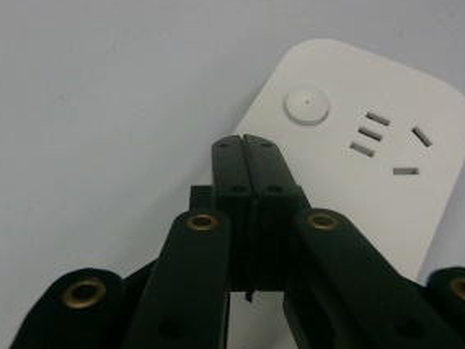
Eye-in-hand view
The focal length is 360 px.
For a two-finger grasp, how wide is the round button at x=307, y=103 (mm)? 14 mm
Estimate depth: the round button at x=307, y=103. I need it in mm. 123 mm
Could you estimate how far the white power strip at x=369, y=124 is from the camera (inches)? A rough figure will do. 5 in
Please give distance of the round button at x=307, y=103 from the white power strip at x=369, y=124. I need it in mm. 22 mm
